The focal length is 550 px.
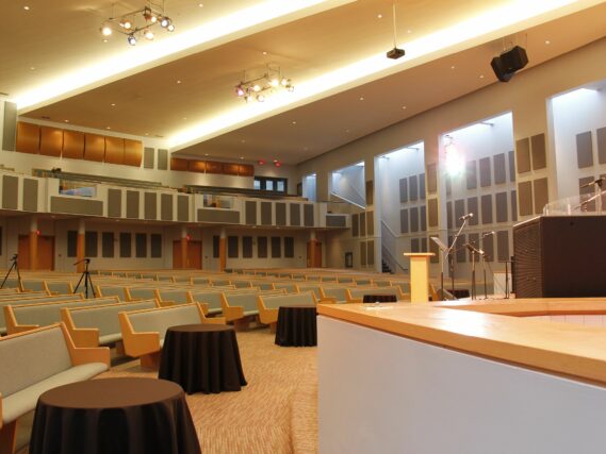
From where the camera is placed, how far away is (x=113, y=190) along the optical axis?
19.1 m

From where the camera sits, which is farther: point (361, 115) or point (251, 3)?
point (361, 115)

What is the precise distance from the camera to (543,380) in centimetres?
92

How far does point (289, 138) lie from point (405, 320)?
20354 millimetres

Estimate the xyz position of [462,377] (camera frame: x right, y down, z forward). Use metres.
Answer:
(0.32, 0.30, 1.12)

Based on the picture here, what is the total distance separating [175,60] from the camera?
13796 mm

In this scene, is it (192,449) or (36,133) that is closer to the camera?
(192,449)

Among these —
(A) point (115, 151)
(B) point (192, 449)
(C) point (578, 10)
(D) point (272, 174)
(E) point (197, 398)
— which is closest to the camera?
(B) point (192, 449)

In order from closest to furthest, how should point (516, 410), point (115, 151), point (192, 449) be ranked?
1. point (516, 410)
2. point (192, 449)
3. point (115, 151)

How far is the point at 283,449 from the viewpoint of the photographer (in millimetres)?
3102

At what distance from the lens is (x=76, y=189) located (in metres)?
18.3

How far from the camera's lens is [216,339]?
446 centimetres

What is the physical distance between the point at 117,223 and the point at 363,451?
21065 millimetres

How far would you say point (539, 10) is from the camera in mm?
12146

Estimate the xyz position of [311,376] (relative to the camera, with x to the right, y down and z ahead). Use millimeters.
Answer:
(75, 1325, 4886)

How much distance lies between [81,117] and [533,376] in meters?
20.2

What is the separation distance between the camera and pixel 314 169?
1005 inches

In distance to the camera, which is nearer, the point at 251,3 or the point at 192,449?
the point at 192,449

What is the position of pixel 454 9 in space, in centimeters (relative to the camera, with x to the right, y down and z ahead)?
(342, -494, 1261)

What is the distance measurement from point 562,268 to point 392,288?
789 centimetres

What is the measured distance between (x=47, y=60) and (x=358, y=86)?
851 centimetres

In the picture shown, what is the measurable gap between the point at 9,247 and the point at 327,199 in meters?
12.8

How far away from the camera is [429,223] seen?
1838 cm
